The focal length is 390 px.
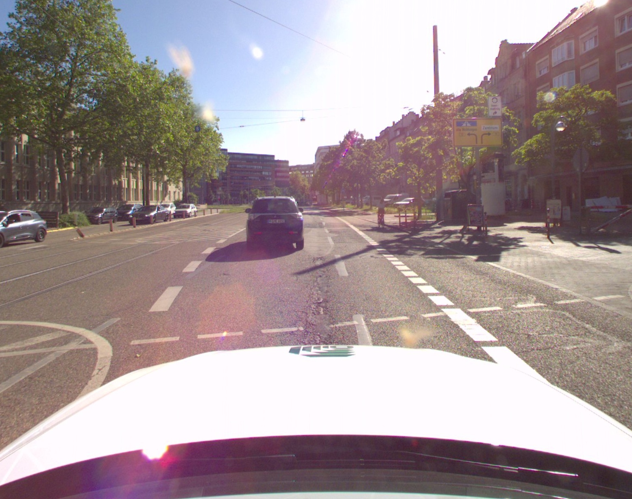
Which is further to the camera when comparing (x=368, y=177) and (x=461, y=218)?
(x=368, y=177)

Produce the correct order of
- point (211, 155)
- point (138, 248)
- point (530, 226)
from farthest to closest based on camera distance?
1. point (211, 155)
2. point (530, 226)
3. point (138, 248)

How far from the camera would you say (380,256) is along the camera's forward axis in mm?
10629

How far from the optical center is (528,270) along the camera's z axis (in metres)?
8.23

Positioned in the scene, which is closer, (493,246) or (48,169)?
(493,246)

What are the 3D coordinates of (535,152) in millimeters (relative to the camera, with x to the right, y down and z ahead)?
(11699, -5088, 20483)

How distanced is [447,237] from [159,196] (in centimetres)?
7065

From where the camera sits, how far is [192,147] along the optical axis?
45157 mm

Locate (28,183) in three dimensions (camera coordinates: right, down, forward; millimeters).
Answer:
(-29023, -6623, 39310)

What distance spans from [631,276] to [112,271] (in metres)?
10.7

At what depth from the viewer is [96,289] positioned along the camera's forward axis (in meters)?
7.32

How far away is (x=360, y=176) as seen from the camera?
5197cm

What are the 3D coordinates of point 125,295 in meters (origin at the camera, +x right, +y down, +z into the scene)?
(-3.14, 0.72, 6.69)

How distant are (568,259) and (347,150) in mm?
45983

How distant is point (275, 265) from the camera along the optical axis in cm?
949

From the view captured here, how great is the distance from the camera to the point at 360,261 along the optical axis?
32.3 ft

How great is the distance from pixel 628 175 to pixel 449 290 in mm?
32451

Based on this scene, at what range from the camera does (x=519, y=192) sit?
149ft

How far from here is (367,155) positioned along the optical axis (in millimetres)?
47051

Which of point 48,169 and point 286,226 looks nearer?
point 286,226

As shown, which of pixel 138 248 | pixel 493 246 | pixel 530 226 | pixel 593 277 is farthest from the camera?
pixel 530 226

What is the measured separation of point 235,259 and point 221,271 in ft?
6.41

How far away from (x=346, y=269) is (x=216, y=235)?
11.1 meters
